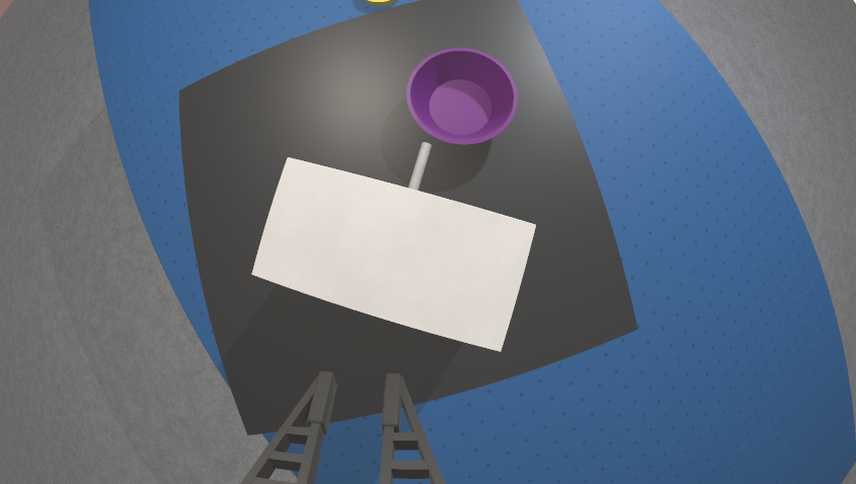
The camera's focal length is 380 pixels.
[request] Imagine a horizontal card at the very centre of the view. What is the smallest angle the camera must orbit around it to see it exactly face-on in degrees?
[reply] 5
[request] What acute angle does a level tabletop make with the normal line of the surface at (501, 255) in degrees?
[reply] 90
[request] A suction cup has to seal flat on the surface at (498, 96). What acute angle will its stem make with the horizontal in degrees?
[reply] 33
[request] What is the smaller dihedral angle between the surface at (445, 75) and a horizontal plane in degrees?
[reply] 56
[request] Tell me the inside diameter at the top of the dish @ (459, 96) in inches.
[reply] 3.9
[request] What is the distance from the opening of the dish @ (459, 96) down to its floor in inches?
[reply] 1.2
